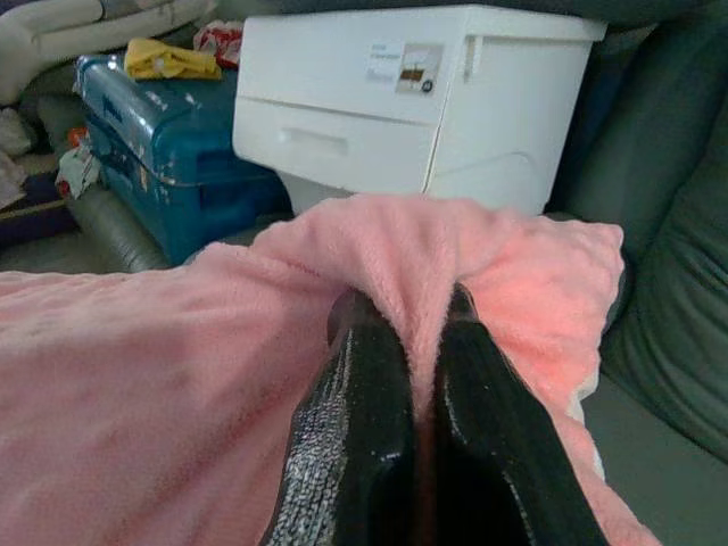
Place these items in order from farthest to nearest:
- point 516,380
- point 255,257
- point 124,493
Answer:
point 255,257, point 124,493, point 516,380

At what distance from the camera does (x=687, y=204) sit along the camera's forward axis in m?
0.63

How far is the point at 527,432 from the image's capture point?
6.1cm

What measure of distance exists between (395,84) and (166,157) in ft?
1.34

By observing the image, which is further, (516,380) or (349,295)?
(349,295)

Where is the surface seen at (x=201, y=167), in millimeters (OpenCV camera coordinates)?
(-253, -159, 720)

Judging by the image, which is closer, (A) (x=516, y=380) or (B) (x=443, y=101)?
(A) (x=516, y=380)

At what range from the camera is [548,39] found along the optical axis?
55.6 cm

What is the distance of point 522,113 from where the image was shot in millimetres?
581

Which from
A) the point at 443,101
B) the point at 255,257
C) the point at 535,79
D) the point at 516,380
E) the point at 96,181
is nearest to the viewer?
the point at 516,380

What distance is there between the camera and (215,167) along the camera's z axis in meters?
0.73

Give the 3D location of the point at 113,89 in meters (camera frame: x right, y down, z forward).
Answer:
(-0.489, -0.352, 0.900)

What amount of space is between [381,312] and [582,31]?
68.7 cm

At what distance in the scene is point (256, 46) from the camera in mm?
645

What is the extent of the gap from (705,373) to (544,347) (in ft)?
1.97

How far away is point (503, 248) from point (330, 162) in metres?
0.46

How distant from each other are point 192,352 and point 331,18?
0.54 meters

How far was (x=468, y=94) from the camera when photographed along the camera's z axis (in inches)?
18.48

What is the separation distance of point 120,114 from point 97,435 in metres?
0.91

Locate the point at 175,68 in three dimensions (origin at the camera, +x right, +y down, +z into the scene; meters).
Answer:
(-0.362, -0.385, 0.886)

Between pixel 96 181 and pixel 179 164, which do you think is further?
pixel 96 181

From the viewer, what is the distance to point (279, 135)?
0.63 metres

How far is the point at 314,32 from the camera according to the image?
0.56 metres
